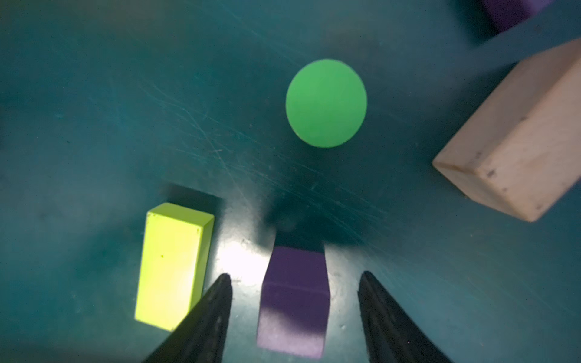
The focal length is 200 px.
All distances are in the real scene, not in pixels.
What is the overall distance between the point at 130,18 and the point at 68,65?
43mm

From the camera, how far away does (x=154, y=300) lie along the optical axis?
107mm

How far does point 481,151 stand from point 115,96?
17.5cm

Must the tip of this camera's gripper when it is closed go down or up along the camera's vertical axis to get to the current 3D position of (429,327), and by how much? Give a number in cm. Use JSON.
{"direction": "down", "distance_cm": 2.9}

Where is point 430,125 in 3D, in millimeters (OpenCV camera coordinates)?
(69, -22, 100)

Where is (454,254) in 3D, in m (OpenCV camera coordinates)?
(0.086, 0.040, 0.107)

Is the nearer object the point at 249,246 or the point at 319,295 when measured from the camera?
the point at 319,295

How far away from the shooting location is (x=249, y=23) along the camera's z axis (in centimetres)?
10.0

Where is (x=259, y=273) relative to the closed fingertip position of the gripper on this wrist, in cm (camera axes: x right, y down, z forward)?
(-1.8, 0.2, 2.1)

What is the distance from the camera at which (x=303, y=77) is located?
73 millimetres

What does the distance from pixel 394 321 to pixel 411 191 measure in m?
0.06

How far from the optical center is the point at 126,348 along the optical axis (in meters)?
0.13

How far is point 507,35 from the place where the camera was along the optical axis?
0.304ft

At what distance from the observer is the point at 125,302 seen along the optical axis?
126 mm

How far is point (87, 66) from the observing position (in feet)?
0.36

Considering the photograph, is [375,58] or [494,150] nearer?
[494,150]

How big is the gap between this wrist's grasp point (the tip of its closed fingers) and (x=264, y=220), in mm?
35

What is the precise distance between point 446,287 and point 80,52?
22.9 centimetres

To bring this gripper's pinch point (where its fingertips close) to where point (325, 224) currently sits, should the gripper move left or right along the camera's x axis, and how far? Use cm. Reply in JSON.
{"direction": "right", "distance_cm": 1.8}

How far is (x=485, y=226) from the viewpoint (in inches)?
4.08

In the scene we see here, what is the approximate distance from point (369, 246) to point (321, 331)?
0.05 metres

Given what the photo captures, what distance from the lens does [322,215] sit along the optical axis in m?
0.11

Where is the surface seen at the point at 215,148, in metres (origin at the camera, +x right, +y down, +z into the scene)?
(-0.040, -0.012, 0.109)

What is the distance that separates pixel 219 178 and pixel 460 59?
0.427 ft

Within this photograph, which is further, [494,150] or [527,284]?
[527,284]
